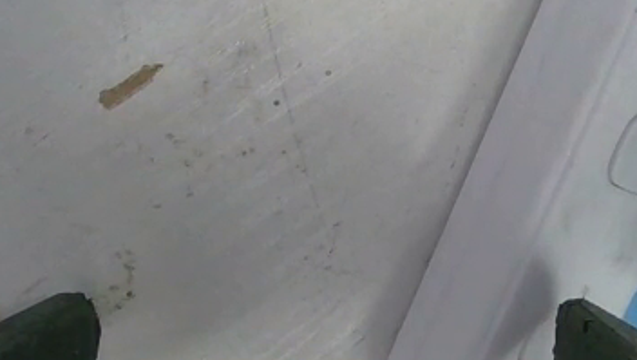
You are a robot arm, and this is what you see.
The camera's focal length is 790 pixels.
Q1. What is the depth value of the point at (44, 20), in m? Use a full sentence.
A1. The point at (44, 20) lies at roughly 0.134 metres from the camera.

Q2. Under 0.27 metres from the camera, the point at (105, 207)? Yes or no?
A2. yes

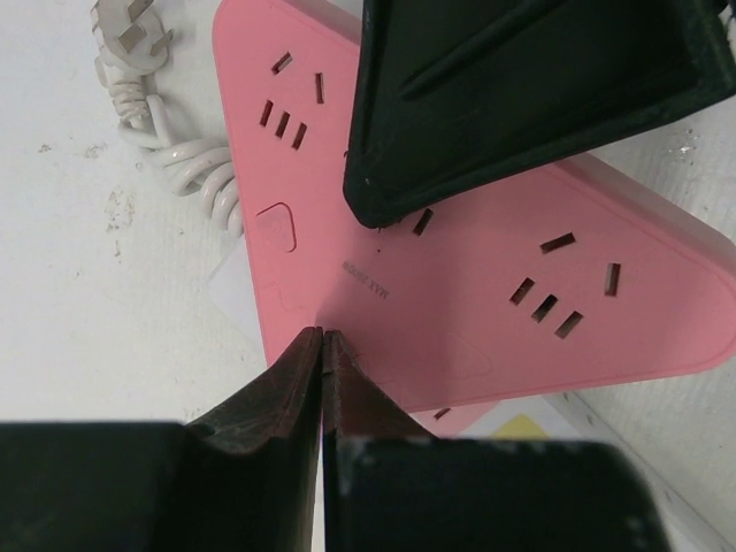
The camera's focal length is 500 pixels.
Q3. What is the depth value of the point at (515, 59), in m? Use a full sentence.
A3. The point at (515, 59) lies at roughly 0.078 metres from the camera.

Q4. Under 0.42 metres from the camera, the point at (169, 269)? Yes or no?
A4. yes

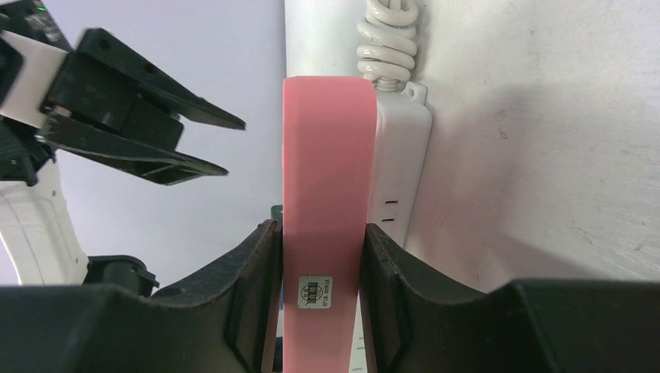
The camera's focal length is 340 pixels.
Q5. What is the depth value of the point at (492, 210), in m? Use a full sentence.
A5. The point at (492, 210) lies at roughly 0.139 metres from the camera.

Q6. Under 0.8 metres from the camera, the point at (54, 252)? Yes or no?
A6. yes

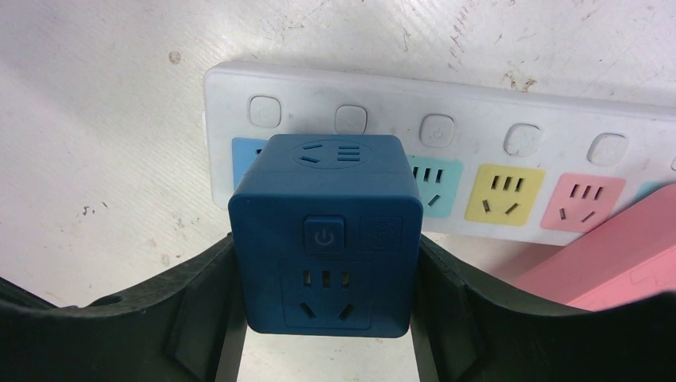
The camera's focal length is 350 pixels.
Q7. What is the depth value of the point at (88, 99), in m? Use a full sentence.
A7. The point at (88, 99) lies at roughly 0.199 metres from the camera.

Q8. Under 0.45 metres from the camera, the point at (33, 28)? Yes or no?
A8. yes

